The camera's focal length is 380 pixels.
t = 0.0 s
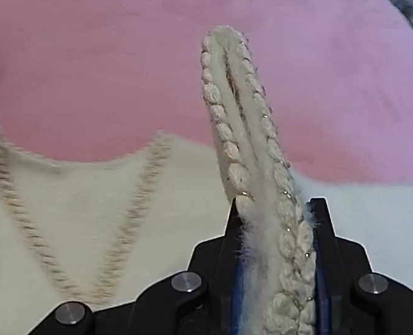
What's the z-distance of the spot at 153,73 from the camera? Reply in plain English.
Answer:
The distance between the lens and the spot at 153,73 is 0.443 meters.
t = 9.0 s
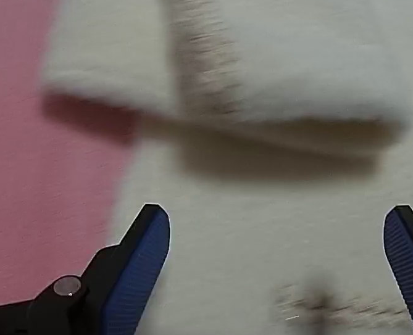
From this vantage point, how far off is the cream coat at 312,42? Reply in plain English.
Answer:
The estimated depth of the cream coat at 312,42 from the camera is 0.175 meters.
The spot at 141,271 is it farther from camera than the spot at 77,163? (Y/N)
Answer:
N
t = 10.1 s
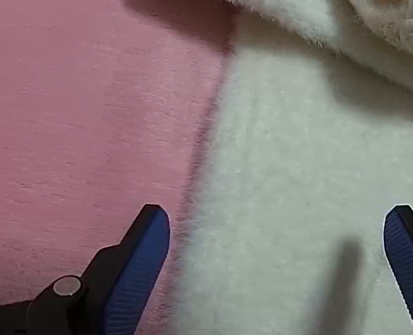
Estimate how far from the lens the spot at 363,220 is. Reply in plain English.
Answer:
Seen from the camera, the spot at 363,220 lies at a depth of 0.140 meters.
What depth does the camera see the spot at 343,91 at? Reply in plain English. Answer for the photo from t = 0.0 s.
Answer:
The camera sees the spot at 343,91 at a depth of 0.468 meters.
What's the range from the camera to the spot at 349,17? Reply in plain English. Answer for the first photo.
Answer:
The camera sees the spot at 349,17 at a depth of 0.571 meters.
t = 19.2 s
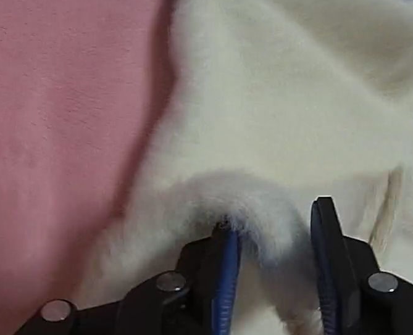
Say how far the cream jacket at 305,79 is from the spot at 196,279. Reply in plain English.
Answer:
The straight-line distance between the cream jacket at 305,79 and the spot at 196,279 is 0.176 meters.
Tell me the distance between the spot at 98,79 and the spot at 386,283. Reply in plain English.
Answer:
As the crow flies, the spot at 98,79 to the spot at 386,283 is 0.168 meters.
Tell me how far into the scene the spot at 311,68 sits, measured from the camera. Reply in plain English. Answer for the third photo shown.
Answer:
In camera coordinates, the spot at 311,68 has a depth of 0.155 meters.
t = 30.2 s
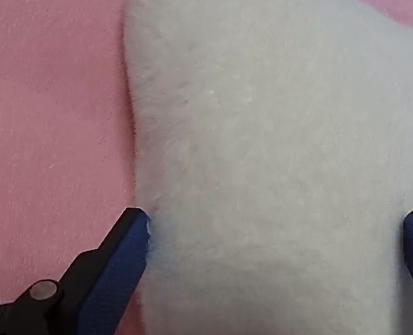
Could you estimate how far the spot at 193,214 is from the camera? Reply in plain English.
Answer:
The distance between the lens and the spot at 193,214 is 0.121 meters.
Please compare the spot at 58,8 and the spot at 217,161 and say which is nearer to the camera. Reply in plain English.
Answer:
When the spot at 58,8 and the spot at 217,161 are compared by distance to the camera, the closer is the spot at 217,161.
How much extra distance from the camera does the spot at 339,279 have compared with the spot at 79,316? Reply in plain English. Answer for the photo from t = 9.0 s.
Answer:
Measured from the camera, the spot at 339,279 sits behind the spot at 79,316 by 0.084 meters.
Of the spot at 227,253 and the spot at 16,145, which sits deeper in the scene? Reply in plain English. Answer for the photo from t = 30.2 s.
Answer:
For the spot at 227,253 versus the spot at 16,145, the deeper object is the spot at 16,145.
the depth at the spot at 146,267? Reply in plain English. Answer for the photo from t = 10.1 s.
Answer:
The estimated depth of the spot at 146,267 from the camera is 0.100 meters.
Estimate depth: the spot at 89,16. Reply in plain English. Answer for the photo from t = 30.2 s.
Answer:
In camera coordinates, the spot at 89,16 has a depth of 0.188 meters.
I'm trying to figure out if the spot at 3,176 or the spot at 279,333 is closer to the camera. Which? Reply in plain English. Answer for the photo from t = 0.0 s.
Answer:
Between the spot at 3,176 and the spot at 279,333, the lens is nearest to the spot at 279,333.
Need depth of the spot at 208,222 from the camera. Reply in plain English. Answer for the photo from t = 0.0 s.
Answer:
The spot at 208,222 sits 0.342 meters from the camera.
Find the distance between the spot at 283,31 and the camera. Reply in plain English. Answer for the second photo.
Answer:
The range from the camera to the spot at 283,31 is 0.177 meters.
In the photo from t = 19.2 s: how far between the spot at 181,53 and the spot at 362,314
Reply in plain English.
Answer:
A string stretched from the spot at 181,53 to the spot at 362,314 would measure 0.167 meters.
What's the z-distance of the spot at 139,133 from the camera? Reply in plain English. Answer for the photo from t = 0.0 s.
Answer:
The range from the camera to the spot at 139,133 is 0.393 meters.
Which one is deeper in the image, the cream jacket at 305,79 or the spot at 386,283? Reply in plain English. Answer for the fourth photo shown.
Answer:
As for the spot at 386,283 and the cream jacket at 305,79, the farther away is the cream jacket at 305,79.
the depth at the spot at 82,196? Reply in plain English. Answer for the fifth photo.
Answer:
From the lens, the spot at 82,196 is about 0.156 meters away.
